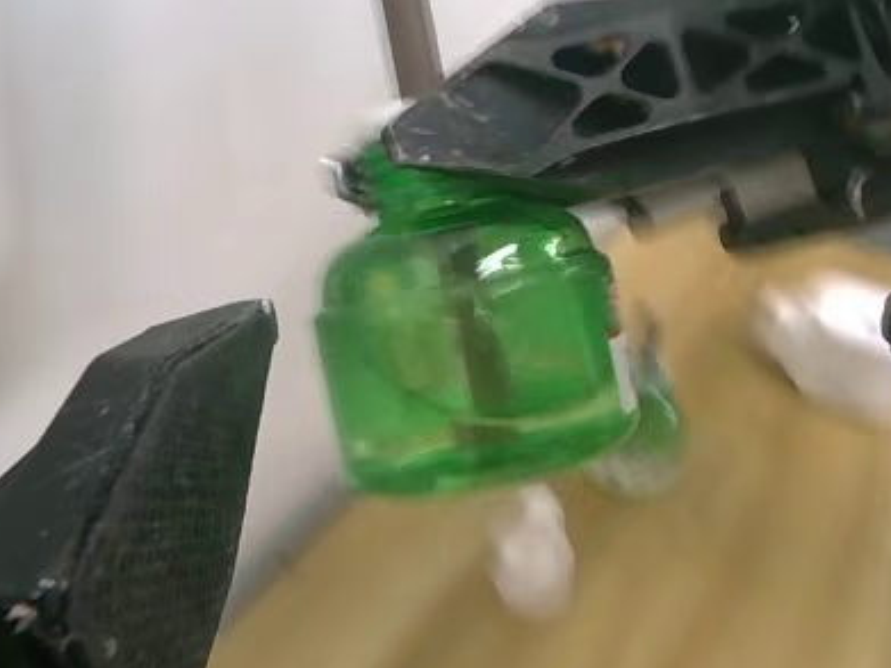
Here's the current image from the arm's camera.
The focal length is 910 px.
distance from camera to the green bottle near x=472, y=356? Looks like 11.3 cm.
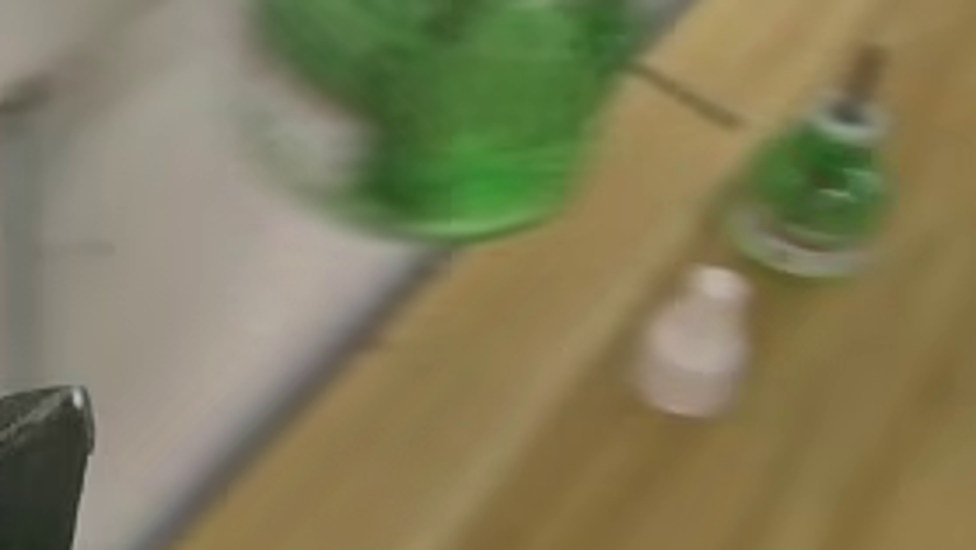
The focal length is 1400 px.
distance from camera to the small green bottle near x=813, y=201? Looks like 41.8 cm.
